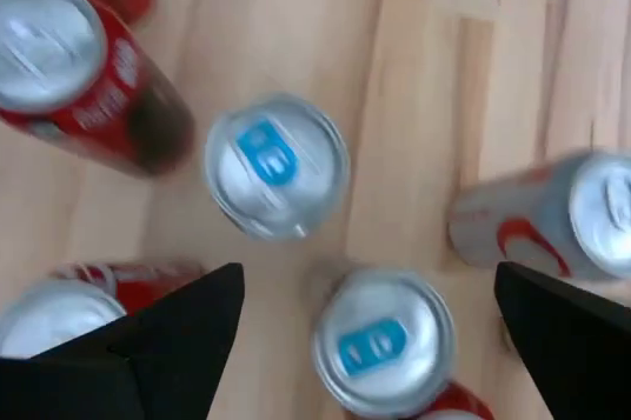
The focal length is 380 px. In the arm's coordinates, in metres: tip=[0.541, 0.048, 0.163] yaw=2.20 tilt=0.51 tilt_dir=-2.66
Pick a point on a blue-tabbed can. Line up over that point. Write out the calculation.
Blue-tabbed can: pixel (383, 341)
Where the gripper would land: (360, 273)
Offset right in the picture: about 0.008 m
Offset up in the picture: about -0.024 m
Picture right, in the arm's axes = (cos(yaw), sin(yaw)) = (cos(2.20), sin(2.20)) = (-0.589, 0.808)
Picture up, in the arm's axes = (-sin(yaw), cos(yaw)) = (-0.808, -0.589)
Move = offset right * picture right + offset up * picture up = 0.008 * (-0.589, 0.808) + (-0.024) * (-0.808, -0.589) = (0.015, 0.021) m
Target = tip + move = (0.541, 0.048) + (0.015, 0.021) = (0.556, 0.069) m
Length of the move = sqrt(0.015^2 + 0.021^2) = 0.026 m
Lined up before moving (within 0.02 m)? 0.026 >= 0.02, so no
